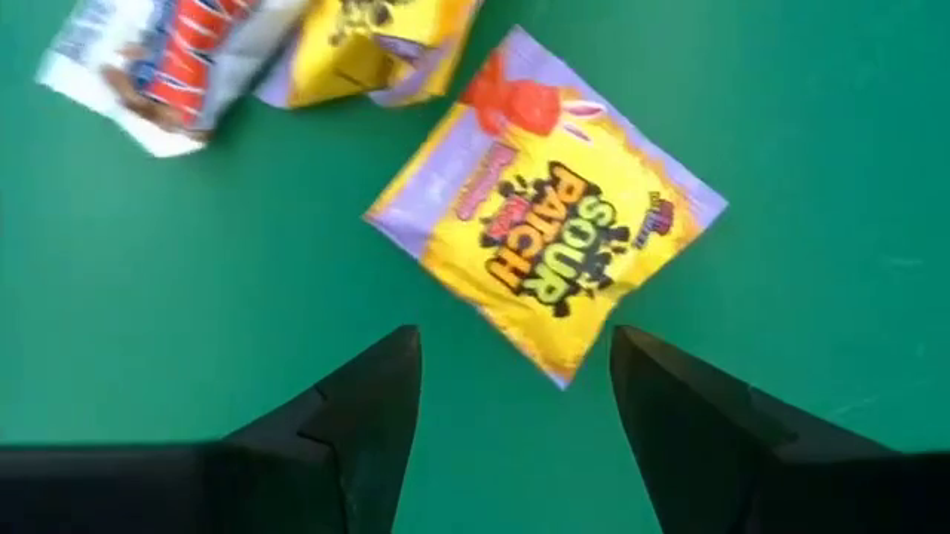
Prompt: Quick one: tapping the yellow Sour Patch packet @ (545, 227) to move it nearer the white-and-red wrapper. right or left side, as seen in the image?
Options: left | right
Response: right

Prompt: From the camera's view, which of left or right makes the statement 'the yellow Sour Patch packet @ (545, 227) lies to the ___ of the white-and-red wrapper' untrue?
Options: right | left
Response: left

